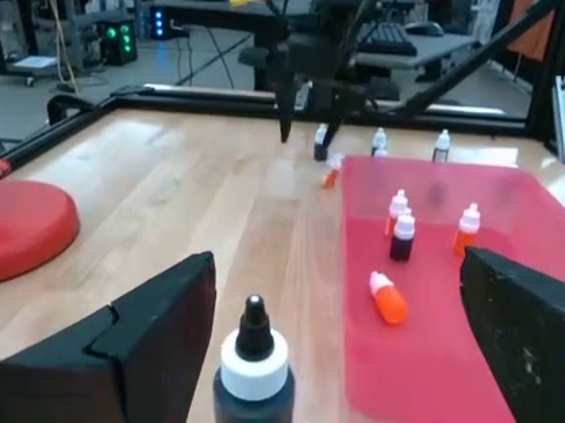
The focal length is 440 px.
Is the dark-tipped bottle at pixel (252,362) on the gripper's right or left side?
Easy: left.
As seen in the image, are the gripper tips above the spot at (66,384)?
Yes.
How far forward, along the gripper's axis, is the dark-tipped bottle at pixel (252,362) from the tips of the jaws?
Roughly 4.4 cm.
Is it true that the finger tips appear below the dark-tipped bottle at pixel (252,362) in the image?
No.
